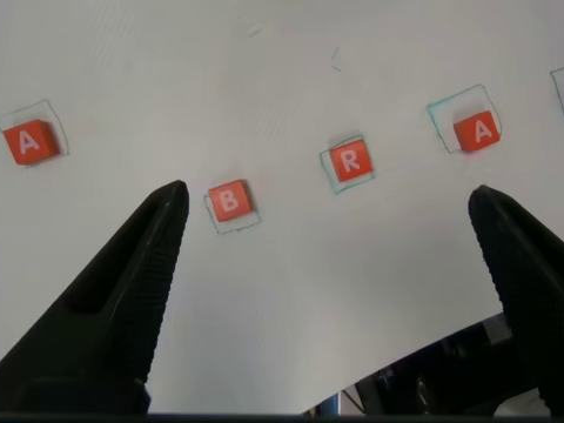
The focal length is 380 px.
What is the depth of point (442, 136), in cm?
34.4
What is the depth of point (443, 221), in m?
0.349
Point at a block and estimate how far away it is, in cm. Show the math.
Pixel: (29, 136)
Edges: (25, 124), (38, 161)
Size in the image = sqrt((38 - 25)**2 + (161 - 124)**2) = 39 px
Real size ~ 3.2 cm
Depth = focal length * real size / size in the image = 380 * 3.2 / 39 = 31.2 cm
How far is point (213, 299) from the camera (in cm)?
34.0
